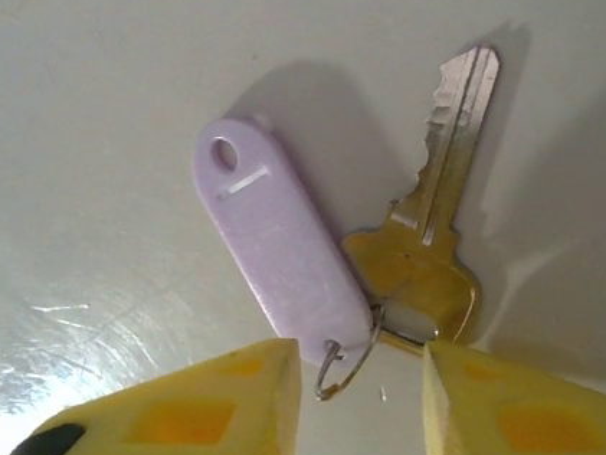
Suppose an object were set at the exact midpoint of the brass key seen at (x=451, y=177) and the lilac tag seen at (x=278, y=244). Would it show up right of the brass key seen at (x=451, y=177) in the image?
no

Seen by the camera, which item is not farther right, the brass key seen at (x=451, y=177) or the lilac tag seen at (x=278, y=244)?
the lilac tag

